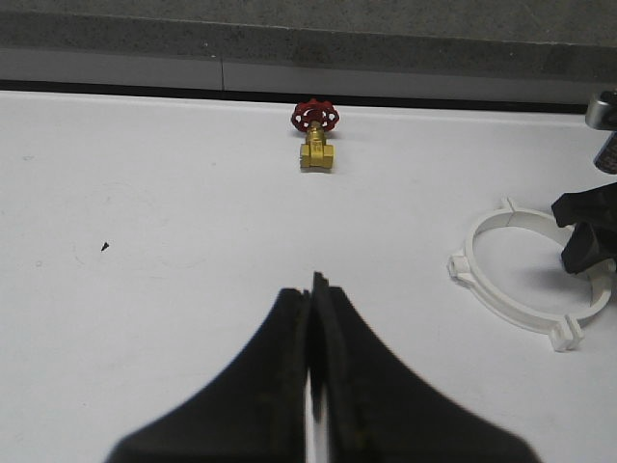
The scene depth at the surface at x=362, y=93 is 57.9 cm.
The real-world distance between the surface at x=362, y=93 and the surface at x=207, y=394 is approximately 54.1 cm.
The distance from the camera to the surface at x=69, y=133 is 50.8 cm.
The camera's distance to the surface at x=207, y=394 comes out to 7.2 cm.
Looking through the camera, the surface at x=456, y=242 is about 44.3 cm away.
The camera's distance to the surface at x=145, y=100 comes out to 55.9 cm.
